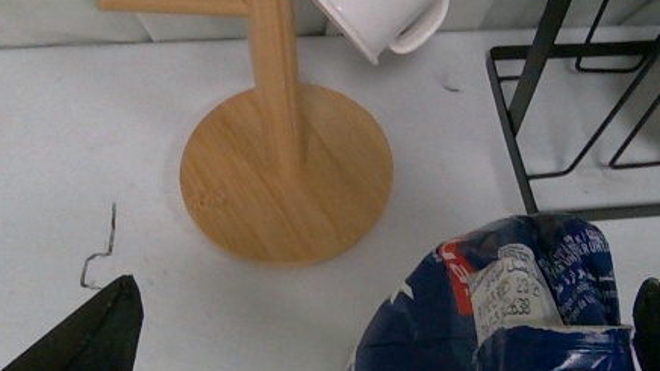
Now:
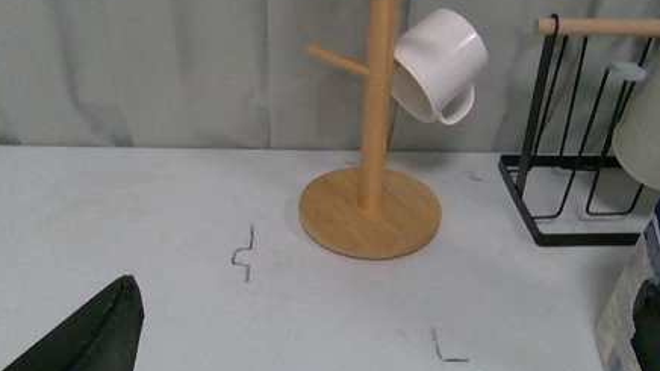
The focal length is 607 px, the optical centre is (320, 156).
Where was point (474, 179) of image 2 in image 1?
[450, 89]
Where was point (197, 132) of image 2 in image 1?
[31, 34]
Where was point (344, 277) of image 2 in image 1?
[243, 305]
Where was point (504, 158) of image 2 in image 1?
[497, 52]
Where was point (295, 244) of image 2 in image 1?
[176, 240]
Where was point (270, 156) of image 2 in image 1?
[150, 59]
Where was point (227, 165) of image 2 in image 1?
[86, 82]
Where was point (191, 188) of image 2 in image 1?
[30, 132]
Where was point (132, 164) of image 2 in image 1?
out of view
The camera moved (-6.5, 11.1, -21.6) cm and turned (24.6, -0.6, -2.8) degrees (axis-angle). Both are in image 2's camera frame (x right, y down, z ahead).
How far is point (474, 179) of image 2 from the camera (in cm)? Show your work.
Same point in image 1: (450, 89)
Lens distortion: small
Without the rotation = (450, 89) rotated by (-24.6, 0.6, 2.8) degrees = (460, 364)
Disparity in y = 364 - 179 = 185 px
Pixels from centre = 364 - 156 = 208 px
Depth = (focal length · move down - pixels from centre · move ahead) / disparity = (607 · 11.1 - 208 · (-21.6)) / 185 = (6737.7 - (-4492.8)) / 185 = 11230.5 / 185 = 60.7 cm
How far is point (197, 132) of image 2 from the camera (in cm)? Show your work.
Same point in image 1: (31, 34)
Lens distortion: small
Without the rotation = (31, 34) rotated by (-24.6, 0.6, 2.8) degrees = (38, 285)
Disparity in x = 38 - 197 = -159 px
Pixels from centre = 38 - 320 = -282 px
Depth = (focal length · move right - pixels from centre · move ahead) / disparity = (607 · (-6.5) - (-282) · (-21.6)) / (-159) = (-3945.5 - 6091.2) / (-159) = -10036.7 / (-159) = 63.1 cm
